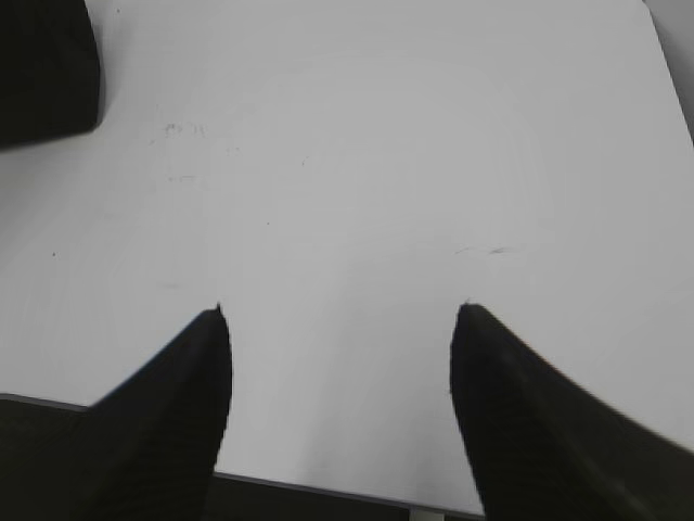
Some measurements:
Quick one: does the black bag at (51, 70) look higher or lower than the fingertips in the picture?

Higher.

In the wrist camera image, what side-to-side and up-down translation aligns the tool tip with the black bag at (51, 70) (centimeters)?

Left 21.1 cm; up 2.4 cm.

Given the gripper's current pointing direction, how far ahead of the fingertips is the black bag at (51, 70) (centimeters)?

32.1 cm.

